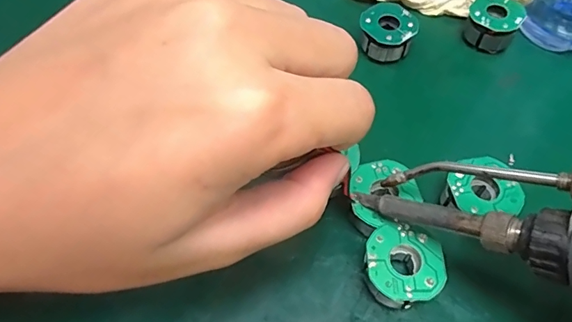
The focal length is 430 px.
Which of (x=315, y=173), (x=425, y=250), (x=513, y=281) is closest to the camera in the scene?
(x=315, y=173)

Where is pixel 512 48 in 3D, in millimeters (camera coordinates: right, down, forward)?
(140, -70, 256)

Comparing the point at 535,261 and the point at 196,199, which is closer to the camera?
the point at 196,199

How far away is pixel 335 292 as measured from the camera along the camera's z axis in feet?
0.605

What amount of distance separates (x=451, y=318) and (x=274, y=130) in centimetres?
13.2

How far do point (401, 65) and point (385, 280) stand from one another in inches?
5.35

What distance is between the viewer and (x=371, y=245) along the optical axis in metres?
0.172

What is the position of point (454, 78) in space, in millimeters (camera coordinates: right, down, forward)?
(100, -49, 248)

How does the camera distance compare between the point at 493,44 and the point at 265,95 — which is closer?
the point at 265,95

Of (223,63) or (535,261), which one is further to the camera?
(535,261)

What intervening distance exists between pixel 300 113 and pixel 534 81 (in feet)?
0.692

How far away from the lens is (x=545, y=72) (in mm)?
248

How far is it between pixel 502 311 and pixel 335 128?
0.424 feet

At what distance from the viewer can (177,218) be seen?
9.7cm

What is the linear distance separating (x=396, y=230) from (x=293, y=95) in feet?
0.334

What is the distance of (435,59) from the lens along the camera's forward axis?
0.254 m

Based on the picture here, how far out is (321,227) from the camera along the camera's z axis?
19.8 centimetres

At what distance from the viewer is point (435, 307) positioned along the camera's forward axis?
180mm

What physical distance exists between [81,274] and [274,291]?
98mm

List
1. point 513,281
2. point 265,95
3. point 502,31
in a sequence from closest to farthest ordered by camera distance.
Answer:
point 265,95
point 513,281
point 502,31

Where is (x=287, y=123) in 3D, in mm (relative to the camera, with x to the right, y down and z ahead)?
(1, -8, 93)

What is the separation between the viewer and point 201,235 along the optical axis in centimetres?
10.8

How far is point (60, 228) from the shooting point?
3.68 inches
